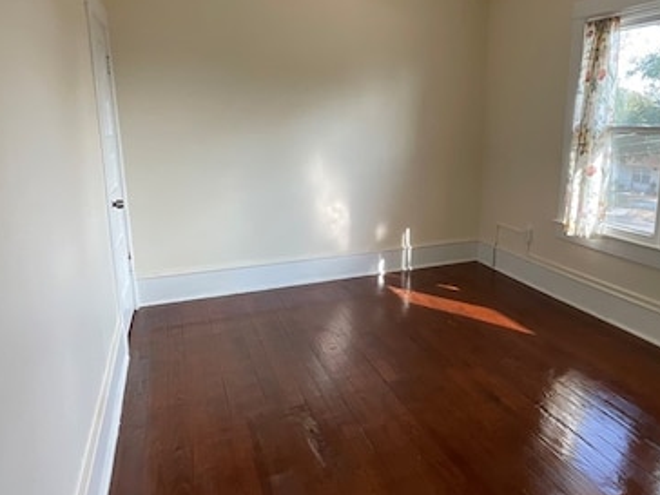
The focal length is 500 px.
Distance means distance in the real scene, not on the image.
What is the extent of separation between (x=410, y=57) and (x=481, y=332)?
2376 millimetres

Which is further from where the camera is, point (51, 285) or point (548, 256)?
point (548, 256)

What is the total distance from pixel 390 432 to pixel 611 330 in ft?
5.91

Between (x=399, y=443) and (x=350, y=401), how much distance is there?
1.32 ft

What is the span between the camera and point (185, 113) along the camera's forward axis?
364 centimetres

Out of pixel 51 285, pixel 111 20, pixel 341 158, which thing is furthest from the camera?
pixel 341 158

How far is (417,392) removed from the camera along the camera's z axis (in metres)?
2.53

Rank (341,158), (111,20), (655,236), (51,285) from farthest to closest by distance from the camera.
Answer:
(341,158)
(111,20)
(655,236)
(51,285)

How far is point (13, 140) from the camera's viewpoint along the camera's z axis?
4.33 ft

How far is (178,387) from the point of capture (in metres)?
2.77

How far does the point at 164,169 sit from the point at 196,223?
442 millimetres

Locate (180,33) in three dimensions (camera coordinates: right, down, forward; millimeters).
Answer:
(-958, -1446, 3504)

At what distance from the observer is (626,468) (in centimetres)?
185

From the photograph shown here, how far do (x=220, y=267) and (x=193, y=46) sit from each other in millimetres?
1585

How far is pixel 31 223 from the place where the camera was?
1.42m

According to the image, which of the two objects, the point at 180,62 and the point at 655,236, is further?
the point at 180,62

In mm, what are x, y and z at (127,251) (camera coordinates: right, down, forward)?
(-1308, 9, 3687)

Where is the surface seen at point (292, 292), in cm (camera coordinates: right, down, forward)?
(-24, 34, 404)

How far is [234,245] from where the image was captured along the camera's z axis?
157 inches

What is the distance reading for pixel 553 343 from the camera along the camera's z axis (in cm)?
293

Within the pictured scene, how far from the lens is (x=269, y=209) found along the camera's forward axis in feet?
13.1

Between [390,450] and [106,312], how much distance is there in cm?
149

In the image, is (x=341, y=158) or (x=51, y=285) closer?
(x=51, y=285)
